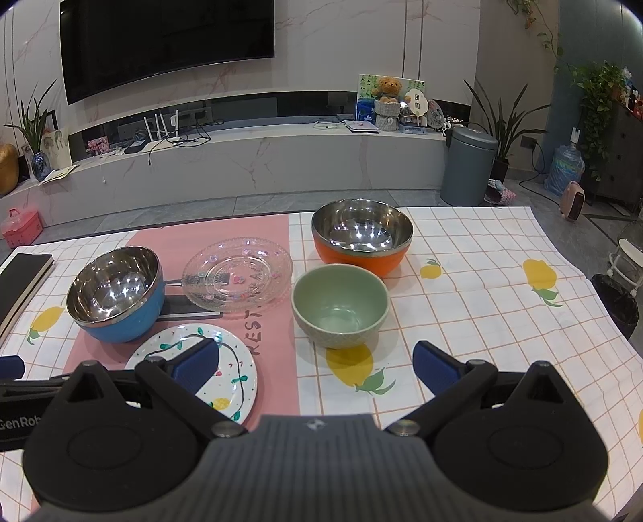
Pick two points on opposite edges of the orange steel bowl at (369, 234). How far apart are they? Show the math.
Actual size: about 12.5 cm
Opposite edges: (312, 222), (408, 246)
Apparent size = sqrt((408 - 312)^2 + (246 - 222)^2) = 99 px
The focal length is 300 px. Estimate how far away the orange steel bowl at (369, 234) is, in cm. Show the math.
Depth = focal length * actual size / apparent size = 300 * 12.5 / 99 = 37.9 cm
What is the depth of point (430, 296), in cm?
37.3
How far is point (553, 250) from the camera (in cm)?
47.1
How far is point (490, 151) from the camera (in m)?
1.22
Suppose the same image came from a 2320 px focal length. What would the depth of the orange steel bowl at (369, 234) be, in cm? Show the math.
Depth = focal length * actual size / apparent size = 2320 * 12.5 / 99 = 292.9 cm
